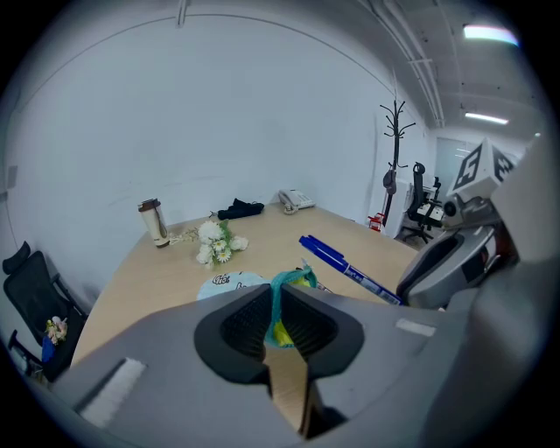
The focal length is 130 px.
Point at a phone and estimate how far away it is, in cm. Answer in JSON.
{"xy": [294, 199], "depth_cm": 73.8}
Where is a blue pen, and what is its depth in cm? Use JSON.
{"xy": [331, 255], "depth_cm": 11.2}
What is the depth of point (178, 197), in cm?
61.2
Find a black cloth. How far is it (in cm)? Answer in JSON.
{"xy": [240, 209], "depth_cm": 70.9}
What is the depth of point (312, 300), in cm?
7.2
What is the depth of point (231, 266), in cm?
34.3
